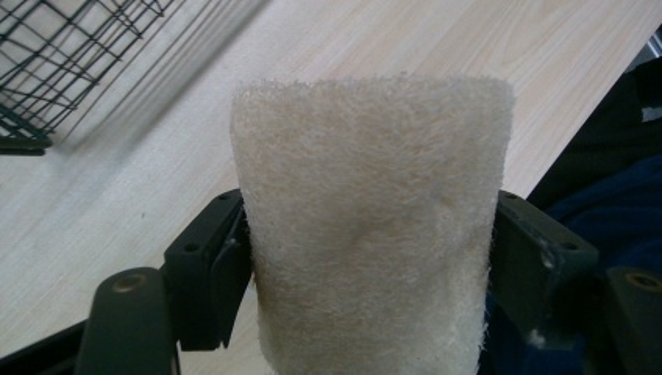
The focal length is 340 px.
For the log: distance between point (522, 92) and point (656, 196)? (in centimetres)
18 cm.
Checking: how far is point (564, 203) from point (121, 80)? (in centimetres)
32 cm.
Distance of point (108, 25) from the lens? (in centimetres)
14 cm.
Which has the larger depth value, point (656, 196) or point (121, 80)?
Point (656, 196).
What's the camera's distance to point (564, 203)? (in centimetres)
28 cm.
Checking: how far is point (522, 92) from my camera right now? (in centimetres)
21 cm.
